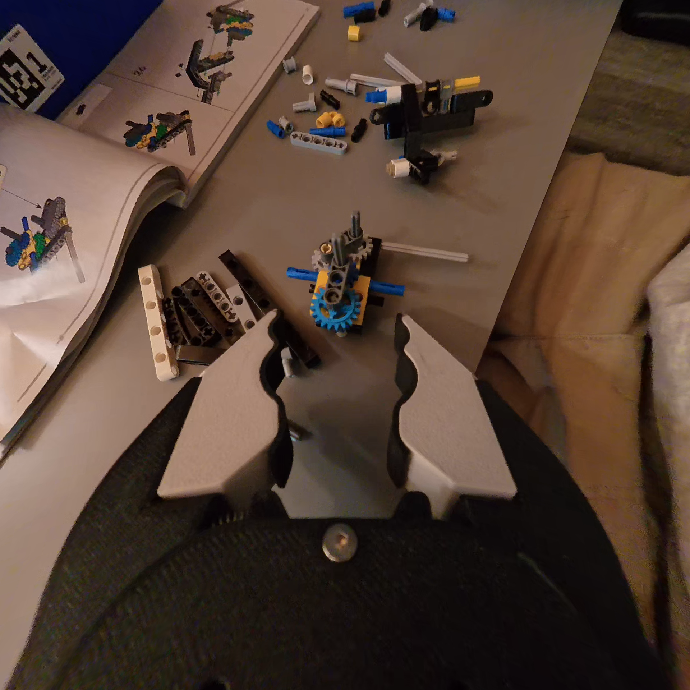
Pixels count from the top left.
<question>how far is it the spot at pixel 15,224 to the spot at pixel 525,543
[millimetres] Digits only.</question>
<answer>270</answer>
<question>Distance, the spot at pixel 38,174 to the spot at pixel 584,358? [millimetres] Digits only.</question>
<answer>327</answer>
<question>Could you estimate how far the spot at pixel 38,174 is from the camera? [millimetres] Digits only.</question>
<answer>163</answer>
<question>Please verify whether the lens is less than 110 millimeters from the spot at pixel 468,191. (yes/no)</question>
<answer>No.</answer>
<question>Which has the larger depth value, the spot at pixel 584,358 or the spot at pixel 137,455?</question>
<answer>spot at pixel 584,358</answer>
